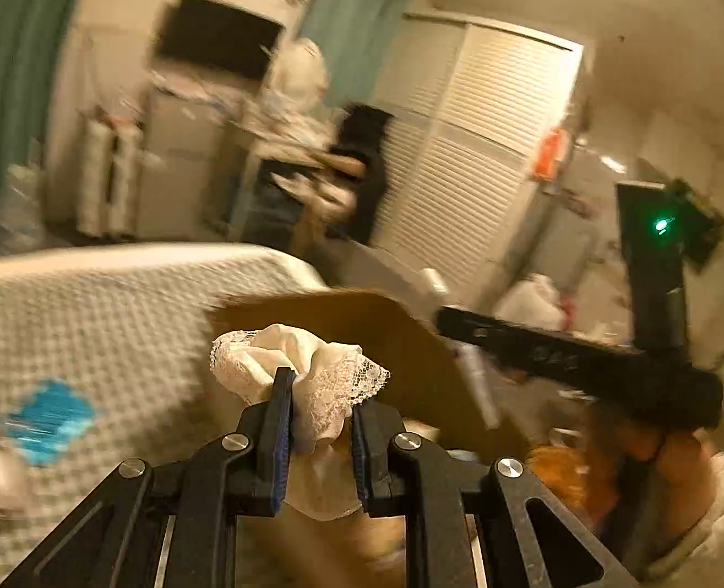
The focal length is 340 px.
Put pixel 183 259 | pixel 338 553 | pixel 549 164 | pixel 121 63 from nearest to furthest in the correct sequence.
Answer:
1. pixel 338 553
2. pixel 183 259
3. pixel 121 63
4. pixel 549 164

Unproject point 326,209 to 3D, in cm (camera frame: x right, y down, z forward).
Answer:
(-16.7, -40.6, 158.4)

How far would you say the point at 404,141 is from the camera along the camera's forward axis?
91.56 inches

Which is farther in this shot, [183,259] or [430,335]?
[183,259]

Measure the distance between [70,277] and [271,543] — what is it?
457 millimetres

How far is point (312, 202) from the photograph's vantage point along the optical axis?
1.57 m

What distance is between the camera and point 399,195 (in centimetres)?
242.3

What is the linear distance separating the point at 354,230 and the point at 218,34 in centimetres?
143.6

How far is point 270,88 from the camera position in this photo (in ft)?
5.94

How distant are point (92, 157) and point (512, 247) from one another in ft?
8.16

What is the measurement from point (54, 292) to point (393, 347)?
480mm

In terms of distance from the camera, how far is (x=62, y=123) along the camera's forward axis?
1.10m

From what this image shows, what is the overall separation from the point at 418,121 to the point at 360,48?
73.7 cm

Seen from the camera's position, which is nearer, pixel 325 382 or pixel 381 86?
pixel 325 382

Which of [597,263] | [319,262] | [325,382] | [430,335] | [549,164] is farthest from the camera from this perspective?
[597,263]

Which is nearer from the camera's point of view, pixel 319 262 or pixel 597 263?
pixel 319 262

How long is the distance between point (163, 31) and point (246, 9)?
0.52 meters

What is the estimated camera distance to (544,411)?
5.643ft

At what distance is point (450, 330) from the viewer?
0.625ft

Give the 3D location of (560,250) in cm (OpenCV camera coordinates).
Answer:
(185.2, -39.2, 272.2)

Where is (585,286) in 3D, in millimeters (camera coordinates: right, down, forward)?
(2069, -68, 2616)

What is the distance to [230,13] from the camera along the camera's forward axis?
1.35 metres

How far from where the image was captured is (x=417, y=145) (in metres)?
2.27
